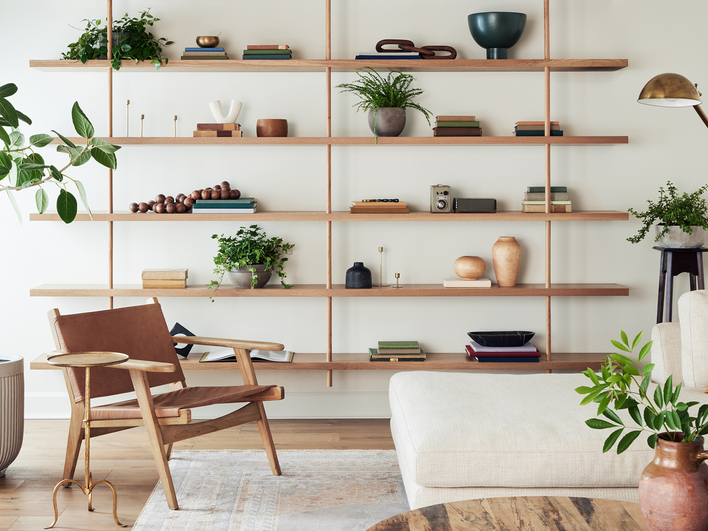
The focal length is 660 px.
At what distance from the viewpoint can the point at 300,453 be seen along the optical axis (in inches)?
122

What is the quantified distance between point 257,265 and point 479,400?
1546 mm

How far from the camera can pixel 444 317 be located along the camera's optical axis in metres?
3.78

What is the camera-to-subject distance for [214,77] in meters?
3.66

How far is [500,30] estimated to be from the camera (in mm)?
3494

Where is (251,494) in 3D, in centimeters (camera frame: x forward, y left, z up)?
(264, 41, -92)

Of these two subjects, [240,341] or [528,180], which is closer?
[240,341]

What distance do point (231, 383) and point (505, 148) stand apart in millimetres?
2058

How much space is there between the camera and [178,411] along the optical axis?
2426 mm

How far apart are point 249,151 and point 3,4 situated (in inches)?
61.2

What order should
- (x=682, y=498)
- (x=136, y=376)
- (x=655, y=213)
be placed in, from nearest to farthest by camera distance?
(x=682, y=498) → (x=136, y=376) → (x=655, y=213)

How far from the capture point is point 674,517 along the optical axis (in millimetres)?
1317

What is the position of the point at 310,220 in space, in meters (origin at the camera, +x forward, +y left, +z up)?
(3.42, 0.22, 0.23)

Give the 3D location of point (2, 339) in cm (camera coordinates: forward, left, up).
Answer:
(371, 200, -42)

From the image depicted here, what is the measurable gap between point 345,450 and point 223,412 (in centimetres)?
91

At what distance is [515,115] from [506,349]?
131 centimetres

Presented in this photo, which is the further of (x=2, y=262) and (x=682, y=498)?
(x=2, y=262)

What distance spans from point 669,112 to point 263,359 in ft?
8.67

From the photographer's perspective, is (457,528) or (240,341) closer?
(457,528)

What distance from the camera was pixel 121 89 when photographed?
3649 millimetres

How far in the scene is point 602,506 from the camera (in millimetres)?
1609

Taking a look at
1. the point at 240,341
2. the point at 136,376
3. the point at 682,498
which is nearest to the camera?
the point at 682,498

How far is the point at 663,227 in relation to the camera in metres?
3.53
